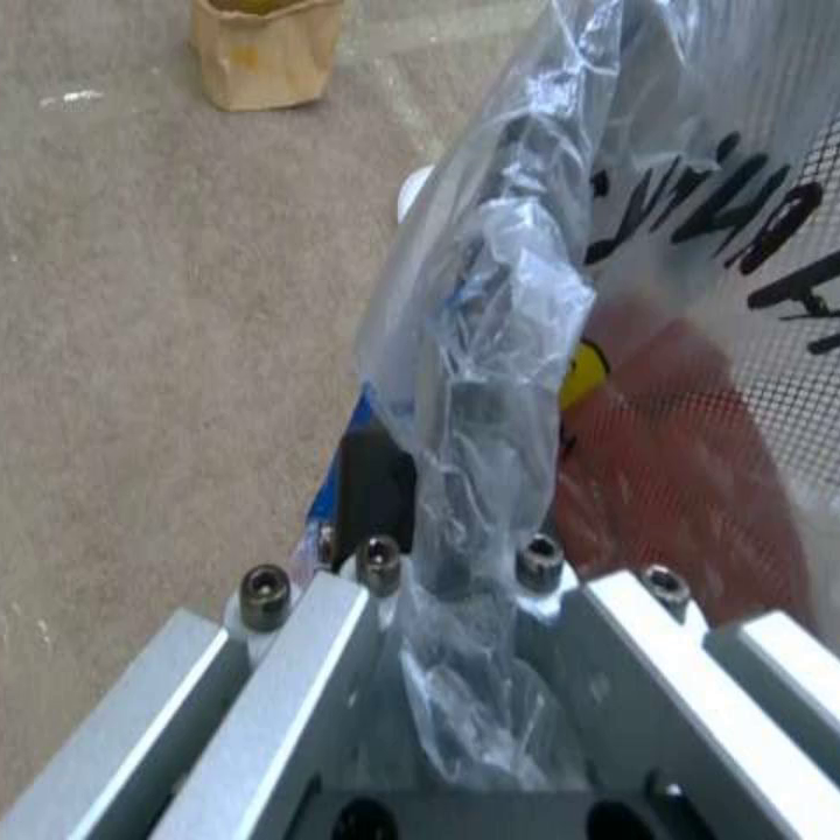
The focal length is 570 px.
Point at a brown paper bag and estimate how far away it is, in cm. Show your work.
Position in the image: (266, 50)
Endpoints: (198, 55), (334, 55)
Apparent size = 334 - 198 = 136 px
Physical size ≈ 14.9 cm
Depth = focal length * physical size / apparent size = 570 * 14.9 / 136 = 62.4 cm
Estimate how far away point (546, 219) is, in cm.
10.5
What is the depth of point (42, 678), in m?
0.379
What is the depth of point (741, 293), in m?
0.179
